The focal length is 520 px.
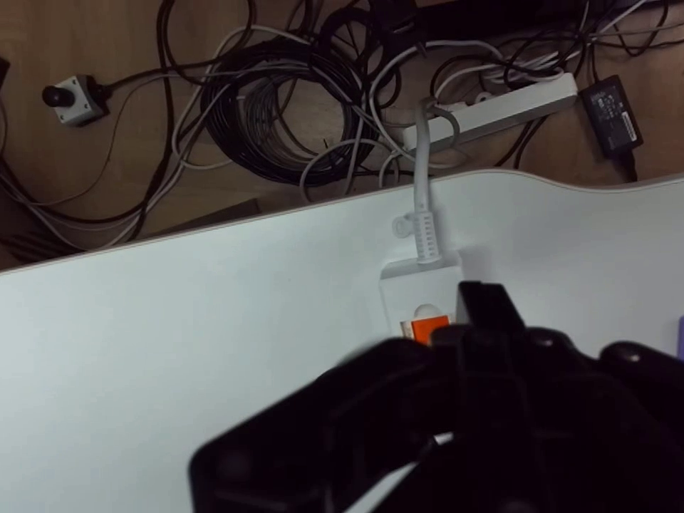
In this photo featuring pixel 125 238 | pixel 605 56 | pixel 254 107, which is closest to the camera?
pixel 605 56

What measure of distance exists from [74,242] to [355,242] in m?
1.038

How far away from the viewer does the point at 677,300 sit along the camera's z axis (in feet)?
0.990

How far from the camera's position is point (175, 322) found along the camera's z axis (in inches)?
14.50

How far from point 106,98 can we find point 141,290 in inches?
34.35

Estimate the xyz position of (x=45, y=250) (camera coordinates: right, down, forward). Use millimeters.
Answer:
(-613, -13, 1153)

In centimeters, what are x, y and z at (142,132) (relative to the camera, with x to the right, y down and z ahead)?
(-40.0, -25.0, 109.9)

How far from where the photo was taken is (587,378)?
0.100m

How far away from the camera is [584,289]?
1.017 ft

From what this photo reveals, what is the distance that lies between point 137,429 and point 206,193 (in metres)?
0.761

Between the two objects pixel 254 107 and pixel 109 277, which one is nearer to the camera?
pixel 109 277

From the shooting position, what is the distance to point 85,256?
368mm

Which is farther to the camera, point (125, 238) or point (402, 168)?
point (125, 238)

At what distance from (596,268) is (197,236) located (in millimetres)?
252

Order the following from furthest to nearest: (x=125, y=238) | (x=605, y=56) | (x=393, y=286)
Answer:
(x=125, y=238), (x=605, y=56), (x=393, y=286)

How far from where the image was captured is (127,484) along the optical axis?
41.1 cm

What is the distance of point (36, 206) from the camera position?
1.176 m

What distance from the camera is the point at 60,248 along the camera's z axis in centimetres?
117.8

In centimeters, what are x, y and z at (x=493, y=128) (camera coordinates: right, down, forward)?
(28.0, -23.6, 94.5)

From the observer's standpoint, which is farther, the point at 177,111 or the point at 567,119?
the point at 177,111

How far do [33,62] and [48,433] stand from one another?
0.955m

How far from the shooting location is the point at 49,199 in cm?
117.7

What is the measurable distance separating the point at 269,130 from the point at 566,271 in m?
0.827
